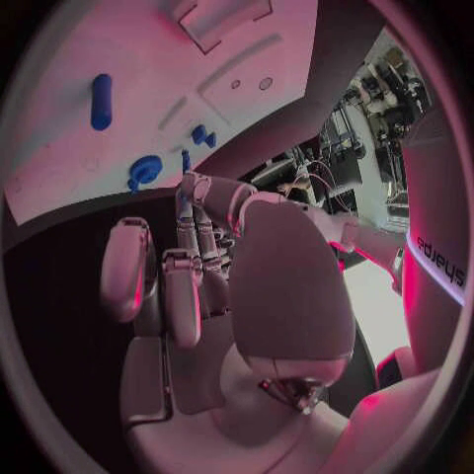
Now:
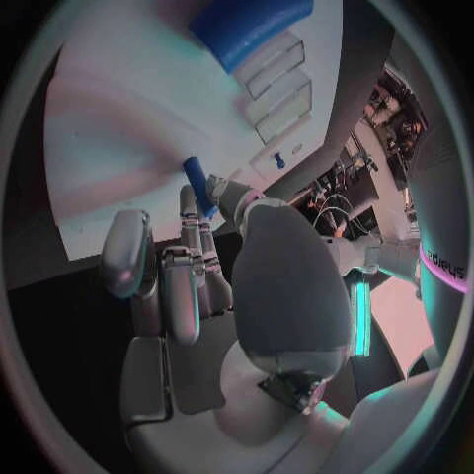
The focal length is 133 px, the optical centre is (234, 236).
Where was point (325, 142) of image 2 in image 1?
[307, 94]
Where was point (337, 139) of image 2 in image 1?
[322, 97]
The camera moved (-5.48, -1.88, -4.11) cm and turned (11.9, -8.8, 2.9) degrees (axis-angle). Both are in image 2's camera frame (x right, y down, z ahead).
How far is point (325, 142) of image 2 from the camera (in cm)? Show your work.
In image 1: (307, 94)
Lens distortion: too large to triangulate
Depth by eye ~ 26.5 cm
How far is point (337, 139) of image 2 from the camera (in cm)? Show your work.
In image 1: (322, 97)
Lens distortion: too large to triangulate
Depth by eye ~ 27.7 cm
